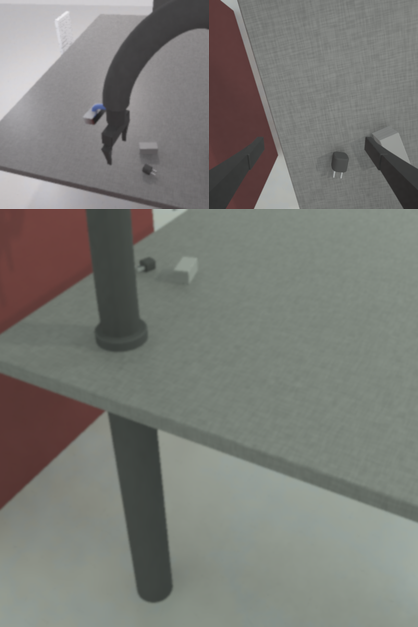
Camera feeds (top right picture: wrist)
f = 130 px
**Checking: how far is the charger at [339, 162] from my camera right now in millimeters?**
213

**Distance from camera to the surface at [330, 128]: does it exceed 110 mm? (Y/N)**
Y

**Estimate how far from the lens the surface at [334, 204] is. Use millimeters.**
260

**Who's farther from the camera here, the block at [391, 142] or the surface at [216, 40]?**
surface at [216, 40]

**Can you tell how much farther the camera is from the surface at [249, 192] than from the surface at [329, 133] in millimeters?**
394

